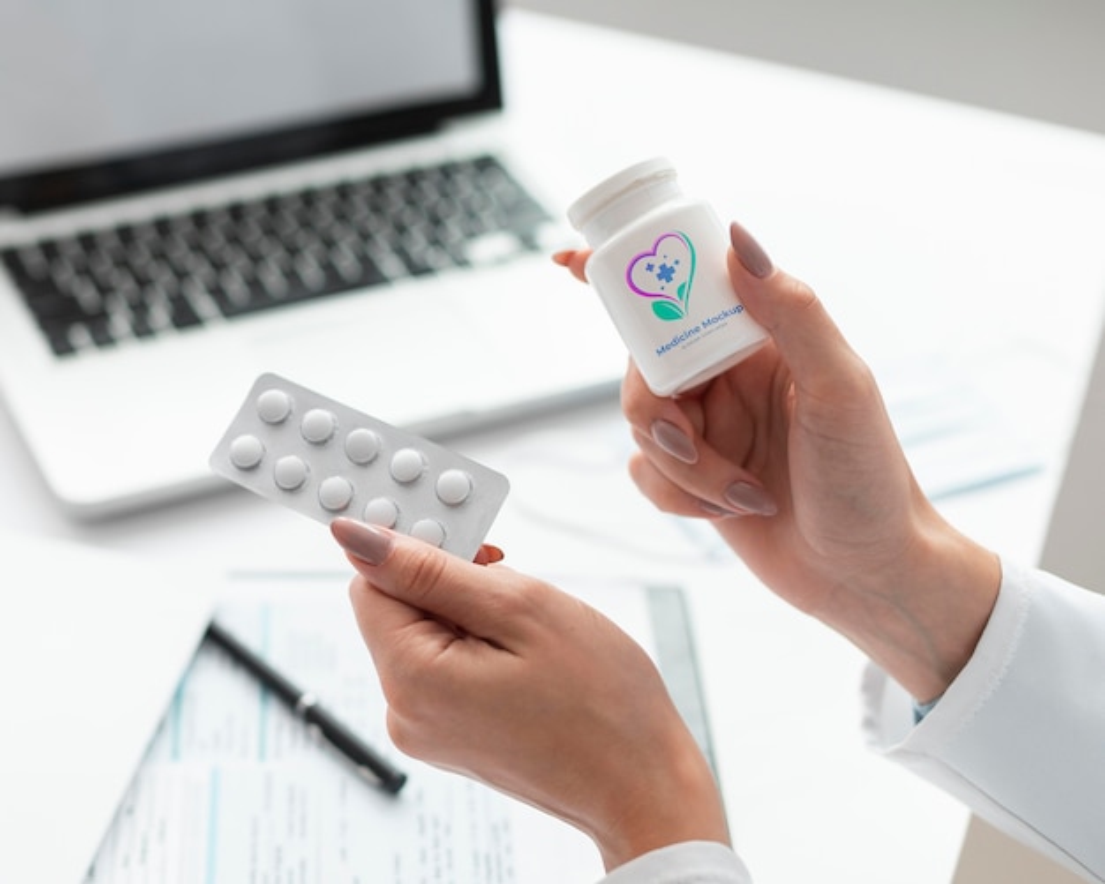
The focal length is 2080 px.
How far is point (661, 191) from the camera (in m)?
0.64
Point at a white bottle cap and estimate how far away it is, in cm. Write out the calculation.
Location: (623, 200)
Edges: (576, 228), (673, 168)
Size in the image = sqrt((673 - 576)**2 + (228 - 168)**2) = 114 px
Actual size ~ 3.5 cm
Distance from the camera = focal length * actual size / size in the image = 2080 * 3.5 / 114 = 63.9 cm
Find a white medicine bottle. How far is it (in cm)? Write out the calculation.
Location: (664, 277)
Edges: (616, 175), (710, 376)
Size in the image = sqrt((710 - 616)**2 + (376 - 175)**2) = 222 px
Actual size ~ 6.8 cm
Distance from the camera = focal length * actual size / size in the image = 2080 * 6.8 / 222 = 63.7 cm
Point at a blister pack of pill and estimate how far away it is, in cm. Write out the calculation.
Location: (355, 466)
Edges: (228, 427), (496, 512)
Size in the image = sqrt((496 - 228)**2 + (512 - 427)**2) = 281 px
Actual size ~ 8.9 cm
Distance from the camera = focal length * actual size / size in the image = 2080 * 8.9 / 281 = 65.9 cm
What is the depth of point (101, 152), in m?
0.93
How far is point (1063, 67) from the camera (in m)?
0.71
